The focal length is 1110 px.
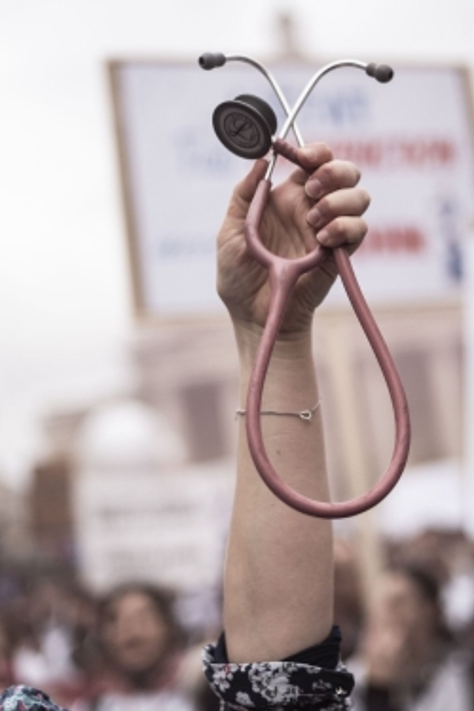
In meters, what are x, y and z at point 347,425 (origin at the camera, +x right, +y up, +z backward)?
(0.36, -0.23, -3.64)

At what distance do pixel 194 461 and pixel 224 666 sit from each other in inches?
1354

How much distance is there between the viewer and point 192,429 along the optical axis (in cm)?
3413

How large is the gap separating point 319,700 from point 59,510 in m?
17.2

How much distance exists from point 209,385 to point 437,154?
3056cm

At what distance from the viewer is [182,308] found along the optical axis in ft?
11.1

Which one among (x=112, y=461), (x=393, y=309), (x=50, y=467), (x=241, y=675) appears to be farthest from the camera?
(x=50, y=467)

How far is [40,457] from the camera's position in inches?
1195

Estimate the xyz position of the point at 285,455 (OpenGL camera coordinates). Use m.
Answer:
(0.05, -0.10, -1.14)

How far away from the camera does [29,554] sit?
24244mm

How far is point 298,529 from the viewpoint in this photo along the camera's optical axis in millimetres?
1138

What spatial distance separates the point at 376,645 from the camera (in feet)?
10.2

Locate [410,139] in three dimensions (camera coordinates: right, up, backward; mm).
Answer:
(588, 733, -3756)

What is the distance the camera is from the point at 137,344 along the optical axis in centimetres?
3543

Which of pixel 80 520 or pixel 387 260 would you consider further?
pixel 80 520

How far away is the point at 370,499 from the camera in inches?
35.5

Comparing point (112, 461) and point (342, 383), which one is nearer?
point (342, 383)

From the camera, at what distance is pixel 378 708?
9.13 feet

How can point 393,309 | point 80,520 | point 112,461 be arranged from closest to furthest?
point 393,309
point 80,520
point 112,461

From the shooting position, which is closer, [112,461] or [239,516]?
[239,516]

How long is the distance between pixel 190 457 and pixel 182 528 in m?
28.1

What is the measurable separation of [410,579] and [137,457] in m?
9.47

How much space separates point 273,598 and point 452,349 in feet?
90.8
